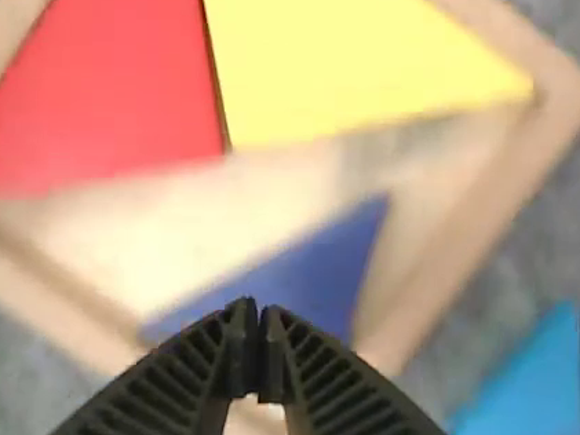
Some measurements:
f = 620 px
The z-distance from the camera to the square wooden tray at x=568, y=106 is 0.143 m.
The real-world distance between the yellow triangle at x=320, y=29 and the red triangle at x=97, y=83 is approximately 0.051 m.
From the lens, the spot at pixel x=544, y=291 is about 0.159 m away.
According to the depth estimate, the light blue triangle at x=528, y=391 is 0.155 m from the camera.
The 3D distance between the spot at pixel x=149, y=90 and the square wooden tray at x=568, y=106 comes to 0.095 m.
